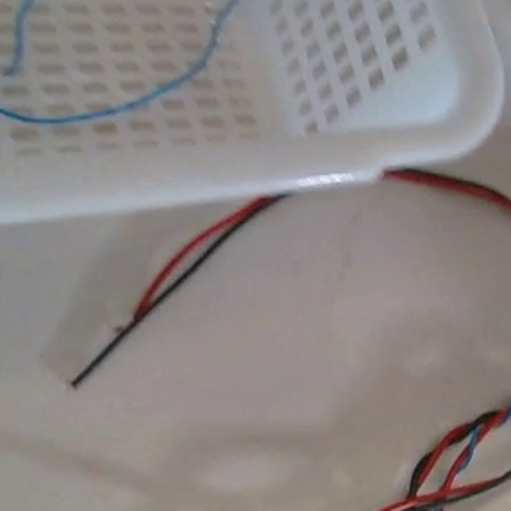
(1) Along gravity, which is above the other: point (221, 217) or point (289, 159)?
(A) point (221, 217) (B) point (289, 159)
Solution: B
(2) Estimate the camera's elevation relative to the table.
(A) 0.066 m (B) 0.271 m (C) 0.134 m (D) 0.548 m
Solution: B
